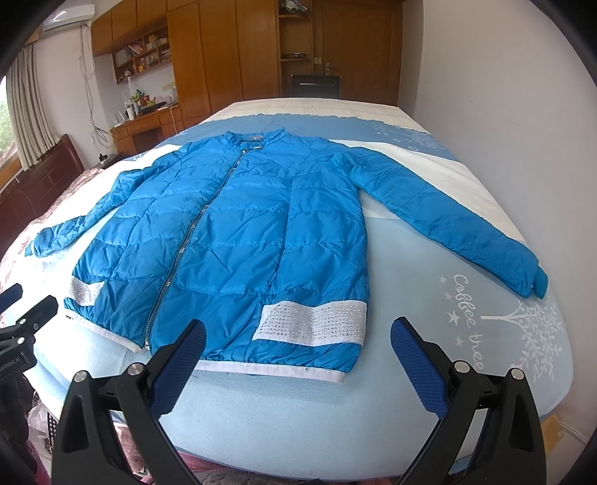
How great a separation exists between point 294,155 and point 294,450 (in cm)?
48.5

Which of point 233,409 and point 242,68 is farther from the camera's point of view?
point 242,68

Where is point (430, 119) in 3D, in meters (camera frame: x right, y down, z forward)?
(1.110, -1.128, 1.479)

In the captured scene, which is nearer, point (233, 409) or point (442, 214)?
point (233, 409)

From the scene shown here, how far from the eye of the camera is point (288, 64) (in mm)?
1679

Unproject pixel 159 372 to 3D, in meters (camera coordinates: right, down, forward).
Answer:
(-0.048, 0.041, 0.060)

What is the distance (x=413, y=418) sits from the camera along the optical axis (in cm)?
14.1

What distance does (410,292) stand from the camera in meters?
0.233

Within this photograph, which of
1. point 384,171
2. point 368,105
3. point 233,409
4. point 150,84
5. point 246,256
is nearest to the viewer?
point 233,409

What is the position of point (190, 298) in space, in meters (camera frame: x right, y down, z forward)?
(-0.118, 0.050, 0.227)

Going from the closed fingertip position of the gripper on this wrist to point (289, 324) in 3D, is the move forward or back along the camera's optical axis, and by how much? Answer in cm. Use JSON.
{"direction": "forward", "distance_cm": 6.6}

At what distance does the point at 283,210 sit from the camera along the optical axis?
316 millimetres

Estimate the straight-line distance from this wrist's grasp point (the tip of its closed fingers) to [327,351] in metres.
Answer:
0.068

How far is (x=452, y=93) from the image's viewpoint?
1.066 meters

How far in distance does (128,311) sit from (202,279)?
10.2 centimetres

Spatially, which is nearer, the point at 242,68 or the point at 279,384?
the point at 279,384

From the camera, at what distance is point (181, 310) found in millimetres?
215

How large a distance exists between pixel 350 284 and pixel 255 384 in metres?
0.128

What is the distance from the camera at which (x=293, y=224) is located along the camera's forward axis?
29.5 centimetres

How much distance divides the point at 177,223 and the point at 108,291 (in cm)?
14.6

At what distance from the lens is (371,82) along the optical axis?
80.01 inches

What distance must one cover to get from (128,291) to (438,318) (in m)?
0.368

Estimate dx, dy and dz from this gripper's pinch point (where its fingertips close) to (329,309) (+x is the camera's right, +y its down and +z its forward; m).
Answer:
(0.026, 0.015, 0.074)

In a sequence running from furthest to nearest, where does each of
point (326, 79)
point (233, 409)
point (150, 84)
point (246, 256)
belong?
point (150, 84), point (326, 79), point (246, 256), point (233, 409)

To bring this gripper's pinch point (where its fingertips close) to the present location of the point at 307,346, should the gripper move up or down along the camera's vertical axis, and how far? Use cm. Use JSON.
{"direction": "down", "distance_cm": 4.3}

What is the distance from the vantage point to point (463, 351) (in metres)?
0.176

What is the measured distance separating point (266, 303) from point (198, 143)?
0.503 meters
